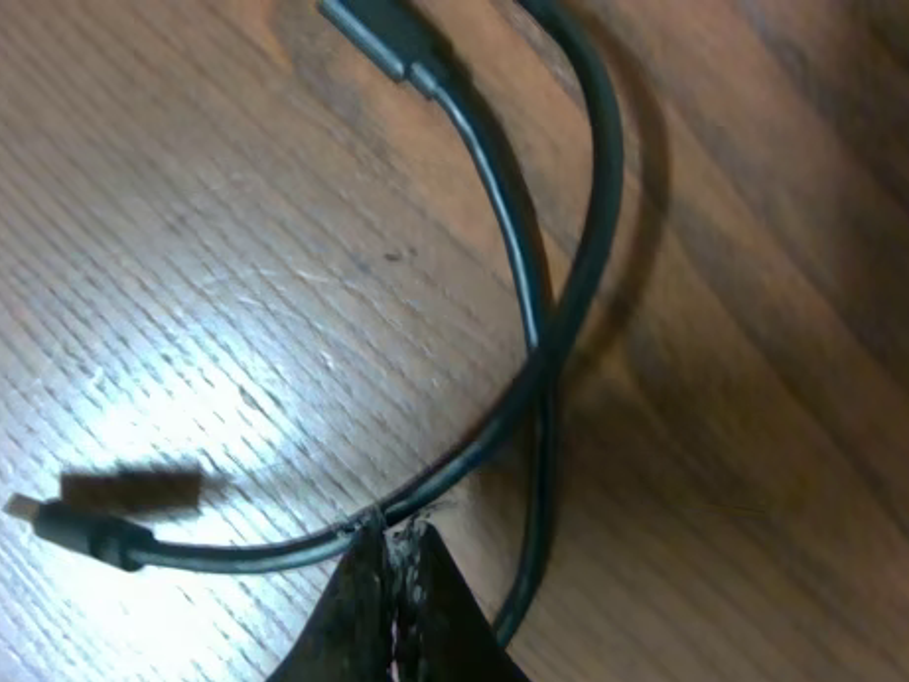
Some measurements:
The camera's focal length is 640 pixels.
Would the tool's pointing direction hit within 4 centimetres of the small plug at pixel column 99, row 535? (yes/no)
No.
